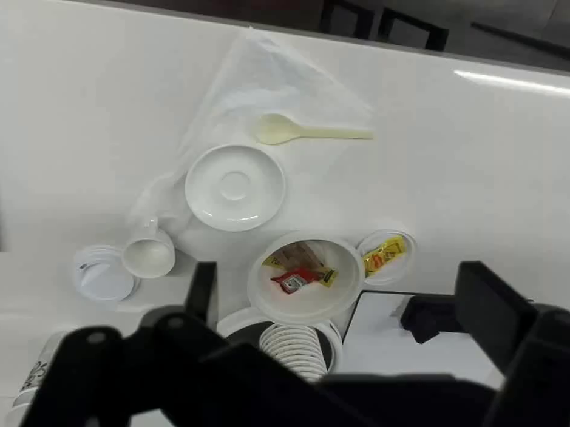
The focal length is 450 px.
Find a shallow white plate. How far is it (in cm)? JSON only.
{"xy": [236, 182], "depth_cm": 53.7}
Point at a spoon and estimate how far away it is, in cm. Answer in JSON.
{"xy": [279, 129], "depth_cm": 50.9}
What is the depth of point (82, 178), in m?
0.527
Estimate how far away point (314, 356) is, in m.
0.587
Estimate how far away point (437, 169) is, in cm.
55.8
